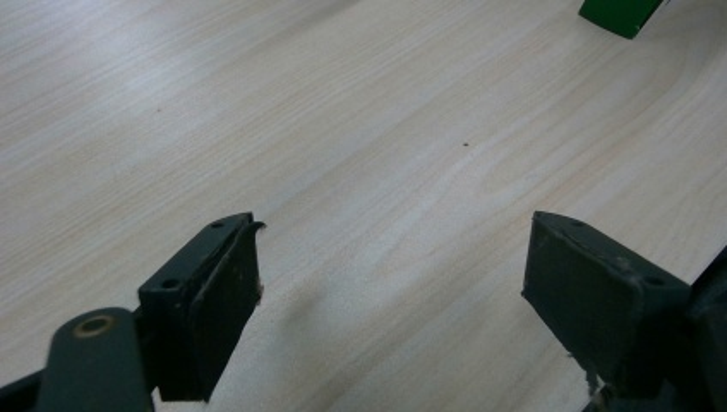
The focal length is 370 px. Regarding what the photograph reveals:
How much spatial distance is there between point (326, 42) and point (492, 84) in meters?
0.08

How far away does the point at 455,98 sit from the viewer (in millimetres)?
162

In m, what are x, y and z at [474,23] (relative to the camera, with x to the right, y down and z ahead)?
(0.055, -0.092, 0.185)

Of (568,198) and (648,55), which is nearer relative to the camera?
(568,198)

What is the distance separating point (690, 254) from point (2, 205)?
25.4 cm

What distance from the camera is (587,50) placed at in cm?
17.3

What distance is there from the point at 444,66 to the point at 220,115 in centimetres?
10.4

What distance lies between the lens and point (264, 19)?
0.19 m

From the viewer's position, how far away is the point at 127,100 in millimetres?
169

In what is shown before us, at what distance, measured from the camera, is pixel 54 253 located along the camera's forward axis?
0.441 feet

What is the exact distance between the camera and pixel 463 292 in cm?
12.3

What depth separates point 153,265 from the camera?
0.13 m

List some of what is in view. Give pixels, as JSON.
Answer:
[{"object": "carton", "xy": [623, 12]}]

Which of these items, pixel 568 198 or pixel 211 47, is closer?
pixel 568 198

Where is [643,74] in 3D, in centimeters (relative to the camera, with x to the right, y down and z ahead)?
(12.5, -5.9, 16.5)

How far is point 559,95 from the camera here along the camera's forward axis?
0.528ft

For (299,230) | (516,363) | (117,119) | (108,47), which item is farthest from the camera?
(108,47)

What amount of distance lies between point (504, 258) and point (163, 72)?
0.567 ft
